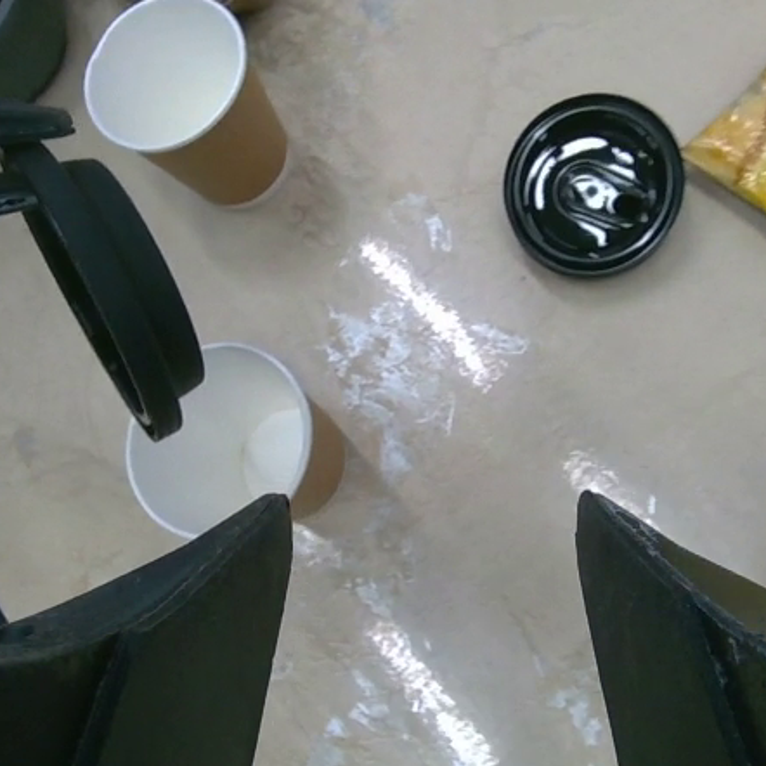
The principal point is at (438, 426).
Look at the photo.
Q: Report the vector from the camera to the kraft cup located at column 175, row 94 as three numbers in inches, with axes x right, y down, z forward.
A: (-5.2, -6.6, 13.5)
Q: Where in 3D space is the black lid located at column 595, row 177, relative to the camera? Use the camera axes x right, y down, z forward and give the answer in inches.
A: (3.2, -5.1, 13.8)
